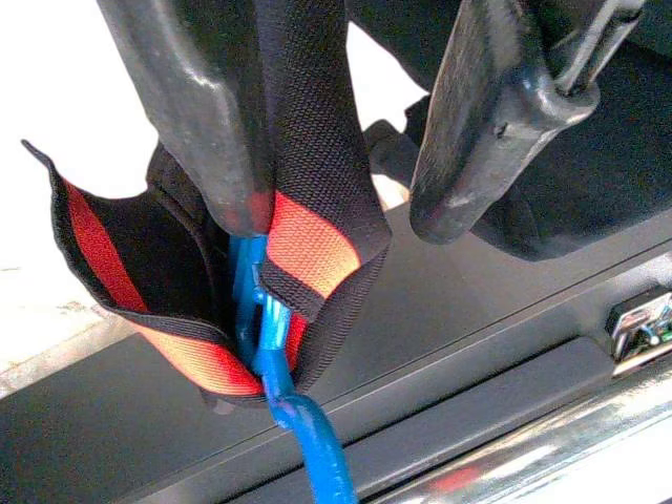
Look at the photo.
The 3D distance between point <244, 313> and point <485, 121> comes to 0.074 metres.
From the camera's viewpoint, the closer of point <340, 86> and point <485, 121> is point <485, 121>.
Seen from the camera, point <339, 160> lies at a depth of 0.083 metres.
Point <340, 86> and point <491, 174> sit about 0.037 metres from each other.
Between point <491, 174> and point <244, 313>, the one that lies farther from the camera is point <244, 313>.
Of point <60, 292> and point <140, 314>, the camera is closer to point <140, 314>.
